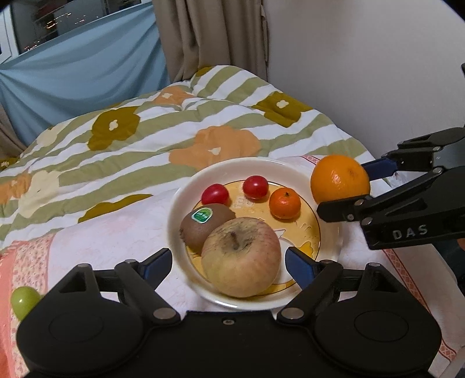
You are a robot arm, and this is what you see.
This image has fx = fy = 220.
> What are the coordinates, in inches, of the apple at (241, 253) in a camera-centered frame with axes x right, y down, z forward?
(0.4, 1.6, 6.6)
